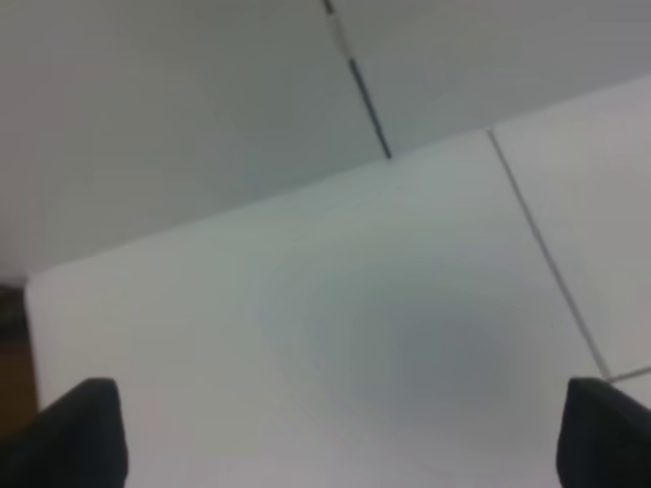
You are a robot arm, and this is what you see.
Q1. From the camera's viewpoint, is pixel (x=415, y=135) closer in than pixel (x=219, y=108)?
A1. No.

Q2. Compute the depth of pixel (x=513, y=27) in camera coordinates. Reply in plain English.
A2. Pixel (x=513, y=27) sits about 431 mm away.

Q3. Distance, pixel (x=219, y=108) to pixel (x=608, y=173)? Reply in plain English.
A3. About 314 mm apart.

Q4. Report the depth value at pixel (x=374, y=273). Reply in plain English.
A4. I'd say 534 mm.

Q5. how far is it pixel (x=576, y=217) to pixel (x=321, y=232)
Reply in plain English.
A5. They're about 214 mm apart.

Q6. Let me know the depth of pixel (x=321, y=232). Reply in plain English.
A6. Around 561 mm.

